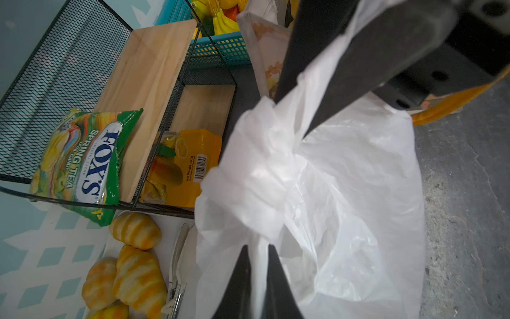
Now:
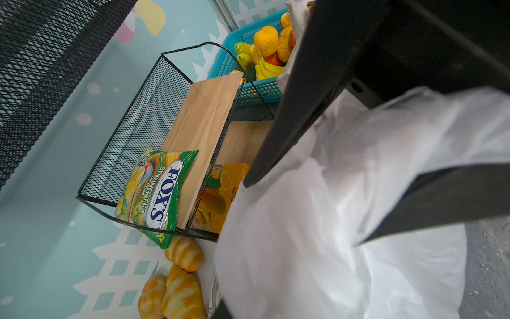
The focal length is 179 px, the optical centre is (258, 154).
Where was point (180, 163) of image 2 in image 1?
[119, 124]
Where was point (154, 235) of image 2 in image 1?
[89, 212]
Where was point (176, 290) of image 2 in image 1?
[130, 270]
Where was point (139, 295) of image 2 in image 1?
[83, 282]
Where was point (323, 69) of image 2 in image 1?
moved
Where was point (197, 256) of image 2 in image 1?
[153, 232]
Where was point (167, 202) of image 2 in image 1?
[104, 172]
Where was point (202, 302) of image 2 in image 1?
[161, 278]
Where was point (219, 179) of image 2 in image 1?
[174, 148]
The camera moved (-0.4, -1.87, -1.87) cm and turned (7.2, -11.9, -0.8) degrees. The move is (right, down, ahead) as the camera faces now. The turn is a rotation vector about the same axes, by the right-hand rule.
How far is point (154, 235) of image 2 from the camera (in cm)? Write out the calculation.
In image 1: (89, 212)
Lens distortion: small
Without the rotation = (89, 212) rotated by (-7.2, 11.9, 0.8) degrees = (142, 225)
Parallax in x = 142 - 154 = -12 px
Pixels from centre = 142 - 258 = -116 px
Depth = (focal length * move right - pixels from centre * move ahead) / parallax = (179 * (-0.4) - (-116) * (-1.87)) / (-12) = (-71.6 - 216.92) / (-12) = -288.52 / (-12) = 24.0 cm
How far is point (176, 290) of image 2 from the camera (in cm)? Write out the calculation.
In image 1: (130, 270)
Lens distortion: small, but non-square pixels can throw off triangulation
Depth: about 35.4 cm
